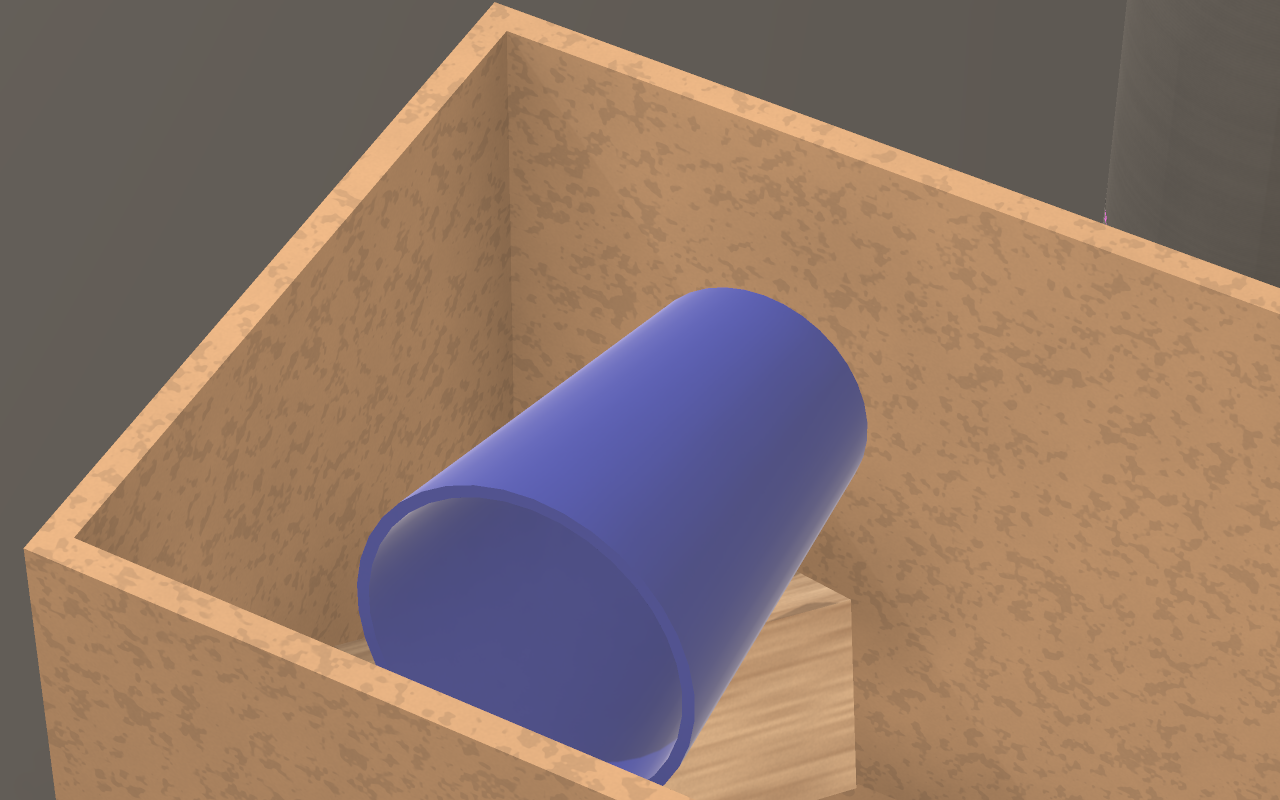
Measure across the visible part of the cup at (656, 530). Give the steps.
True size ≈ 7.3 cm
Edges: (494, 433), (777, 602)
Apparent size = √((777 - 494)² + (602 - 433)²) = 330 px
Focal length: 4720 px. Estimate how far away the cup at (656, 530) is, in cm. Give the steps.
Depth = focal length · true size / apparent size = 4720 · 7.3 / 330 = 104.4 cm
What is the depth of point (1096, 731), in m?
1.170
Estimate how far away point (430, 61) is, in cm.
143.3
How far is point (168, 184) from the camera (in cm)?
139.4
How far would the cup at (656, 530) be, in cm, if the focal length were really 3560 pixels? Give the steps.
Depth = focal length · true size / apparent size = 3560 · 7.3 / 330 = 78.8 cm
